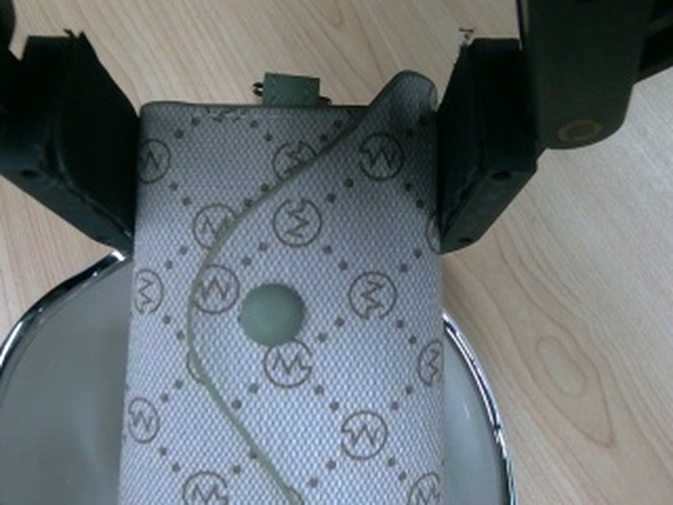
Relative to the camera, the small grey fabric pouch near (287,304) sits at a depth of 0.078 m.
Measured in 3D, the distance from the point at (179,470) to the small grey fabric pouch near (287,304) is 0.033 m.
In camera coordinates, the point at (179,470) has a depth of 0.076 m.
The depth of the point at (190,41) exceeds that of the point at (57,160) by 0.172 m.
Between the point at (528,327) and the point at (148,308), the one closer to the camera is the point at (148,308).
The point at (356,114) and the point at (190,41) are 0.195 m apart.
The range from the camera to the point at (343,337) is 0.079 m.
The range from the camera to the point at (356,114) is 0.084 m.
